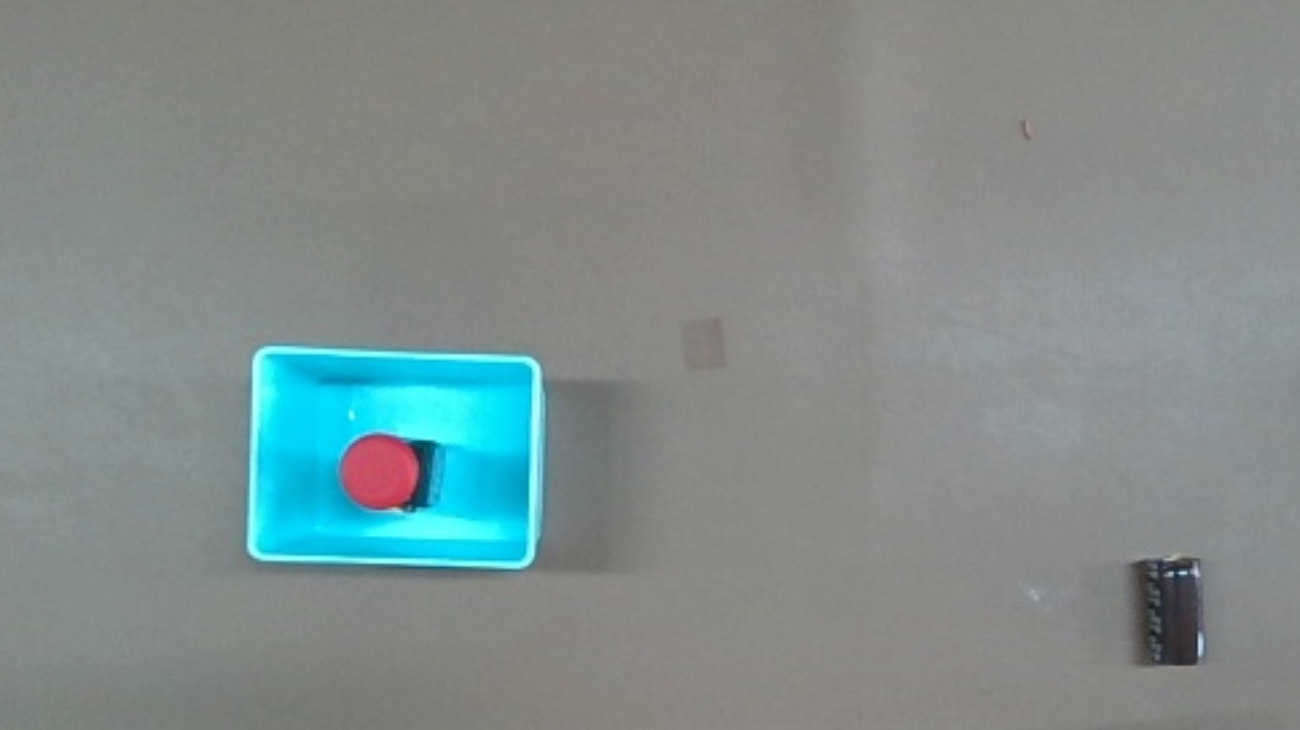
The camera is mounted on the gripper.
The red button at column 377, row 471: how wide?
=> 4.0 cm
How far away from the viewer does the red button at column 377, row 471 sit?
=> 52.5 cm
